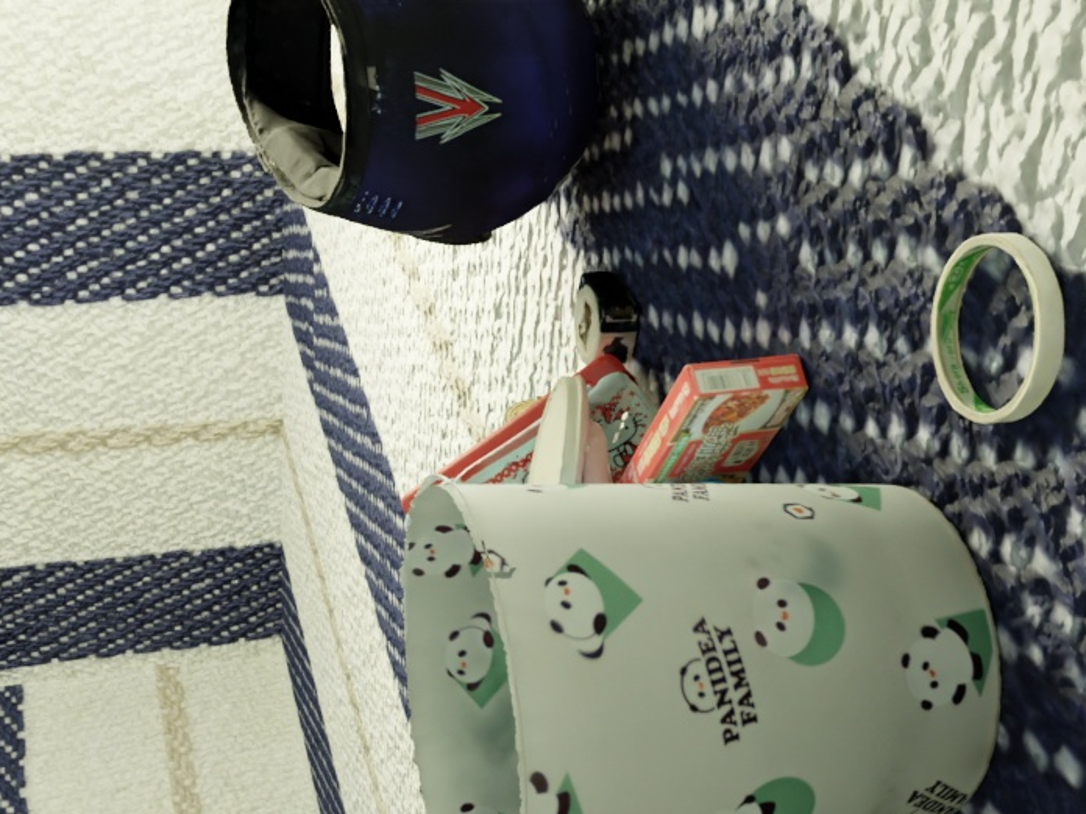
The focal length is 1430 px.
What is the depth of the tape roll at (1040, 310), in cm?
65.3
